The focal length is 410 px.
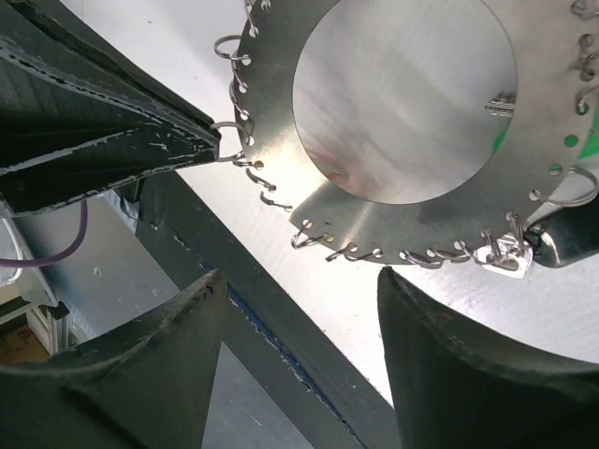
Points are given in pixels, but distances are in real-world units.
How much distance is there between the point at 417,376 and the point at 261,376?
0.305 m

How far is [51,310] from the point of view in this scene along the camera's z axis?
2.270ft

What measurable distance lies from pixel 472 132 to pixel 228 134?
149mm

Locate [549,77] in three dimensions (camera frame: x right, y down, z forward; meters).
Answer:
(0.087, -0.051, 0.138)

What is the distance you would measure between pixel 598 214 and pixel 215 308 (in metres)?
0.149

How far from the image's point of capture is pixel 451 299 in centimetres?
21.5

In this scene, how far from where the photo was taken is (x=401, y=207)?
16.4cm

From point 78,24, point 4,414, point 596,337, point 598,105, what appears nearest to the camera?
point 4,414

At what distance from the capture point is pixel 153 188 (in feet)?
1.189

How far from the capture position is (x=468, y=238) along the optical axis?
0.522 feet

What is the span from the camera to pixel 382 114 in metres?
0.196

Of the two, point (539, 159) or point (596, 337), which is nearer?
point (539, 159)

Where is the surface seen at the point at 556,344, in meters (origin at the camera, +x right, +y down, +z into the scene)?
(0.122, 0.057, 0.188)

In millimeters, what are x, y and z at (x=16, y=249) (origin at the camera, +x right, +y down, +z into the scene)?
(-441, 39, 630)

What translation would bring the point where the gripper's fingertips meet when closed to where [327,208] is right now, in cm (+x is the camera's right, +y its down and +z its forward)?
(1.1, -2.6, 2.3)

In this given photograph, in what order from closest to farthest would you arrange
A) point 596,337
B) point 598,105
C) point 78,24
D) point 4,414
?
point 4,414, point 78,24, point 598,105, point 596,337

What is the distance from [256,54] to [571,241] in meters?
0.149

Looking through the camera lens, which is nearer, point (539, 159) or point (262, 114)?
point (539, 159)

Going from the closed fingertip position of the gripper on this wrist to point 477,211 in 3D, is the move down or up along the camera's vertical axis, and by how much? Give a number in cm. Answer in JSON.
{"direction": "up", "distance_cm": 2.4}

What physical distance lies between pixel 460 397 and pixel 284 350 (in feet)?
0.913

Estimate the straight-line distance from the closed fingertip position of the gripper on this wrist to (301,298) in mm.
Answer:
148

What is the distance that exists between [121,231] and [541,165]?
16.21 inches

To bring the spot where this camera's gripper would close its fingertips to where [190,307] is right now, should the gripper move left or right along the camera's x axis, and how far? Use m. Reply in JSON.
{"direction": "left", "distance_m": 0.028}

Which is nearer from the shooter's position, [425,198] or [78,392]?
[78,392]

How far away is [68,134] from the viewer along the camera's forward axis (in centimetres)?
13.4

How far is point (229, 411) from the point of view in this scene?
44.8 centimetres

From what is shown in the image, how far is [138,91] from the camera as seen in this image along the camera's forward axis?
132 millimetres
